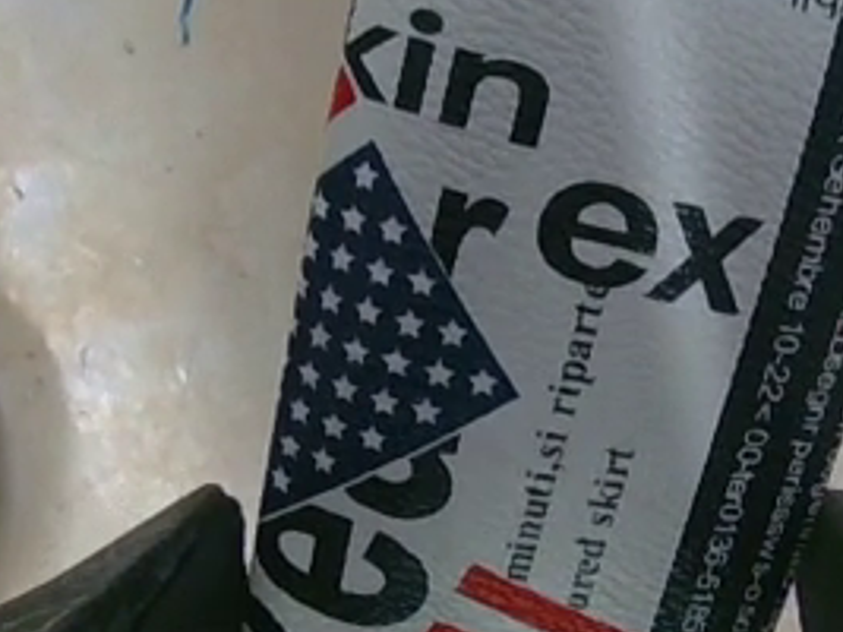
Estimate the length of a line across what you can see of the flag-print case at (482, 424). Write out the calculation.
True size ≈ 5.7 cm
Opposite edges: (285, 375), (812, 507)
Size in the image = √((812 - 285)² + (507 - 375)²) = 543 px
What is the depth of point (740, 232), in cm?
11.8
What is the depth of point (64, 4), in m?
0.149
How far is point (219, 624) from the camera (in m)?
0.127
